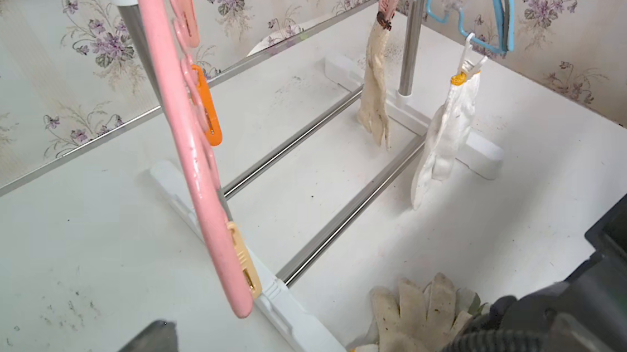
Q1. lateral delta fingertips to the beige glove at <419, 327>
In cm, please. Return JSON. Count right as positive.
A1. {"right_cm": 6.7}

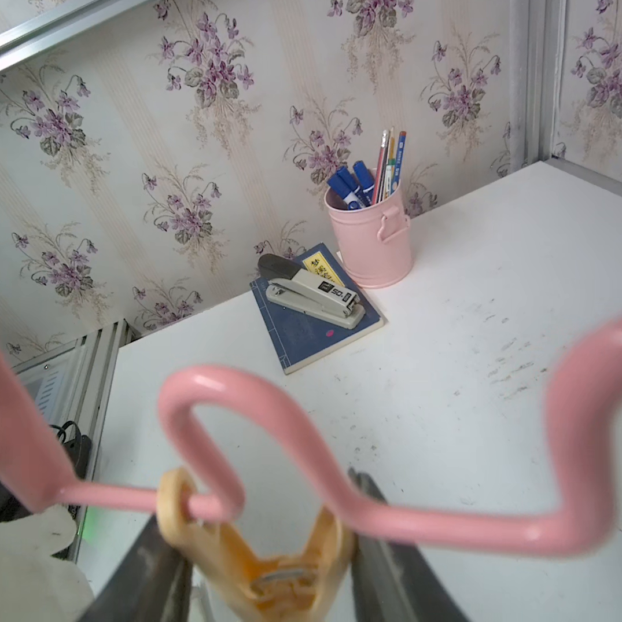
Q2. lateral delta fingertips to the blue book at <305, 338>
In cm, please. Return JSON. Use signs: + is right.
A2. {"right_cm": 4.6}

